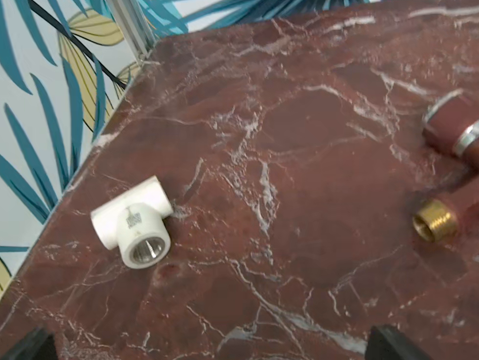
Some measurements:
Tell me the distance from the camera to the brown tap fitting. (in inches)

9 inches.

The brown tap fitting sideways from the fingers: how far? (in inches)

7 inches right.

